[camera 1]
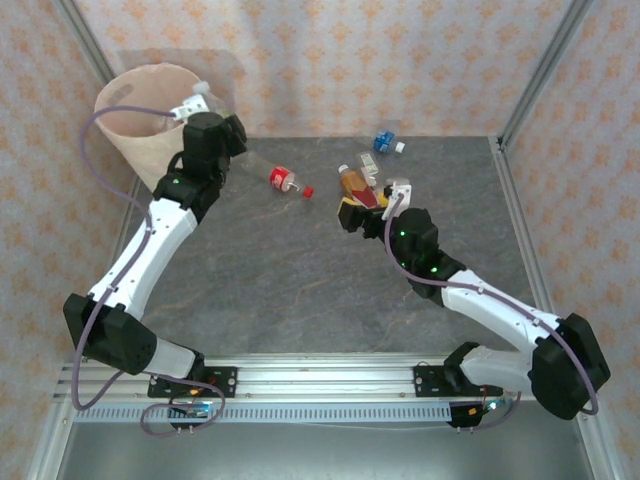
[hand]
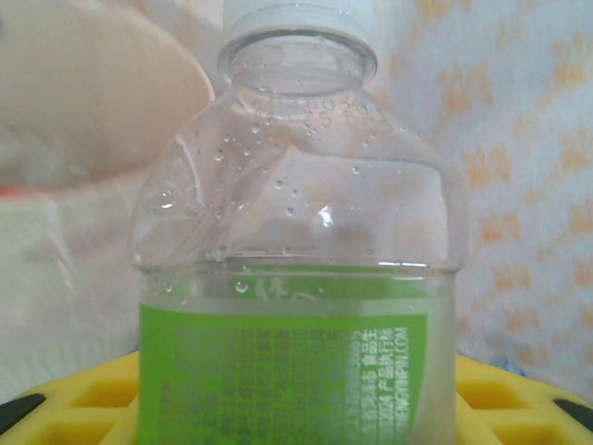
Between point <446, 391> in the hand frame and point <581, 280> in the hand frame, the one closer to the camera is point <446, 391> in the hand frame.
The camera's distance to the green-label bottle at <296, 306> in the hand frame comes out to 5.1 cm.
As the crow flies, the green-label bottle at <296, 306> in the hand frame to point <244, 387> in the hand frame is 1.3 cm.
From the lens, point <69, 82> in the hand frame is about 34.6 cm away.
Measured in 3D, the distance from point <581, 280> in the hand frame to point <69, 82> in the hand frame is 64.5 cm.
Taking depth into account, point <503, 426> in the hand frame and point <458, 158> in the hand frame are 39.4 cm apart.
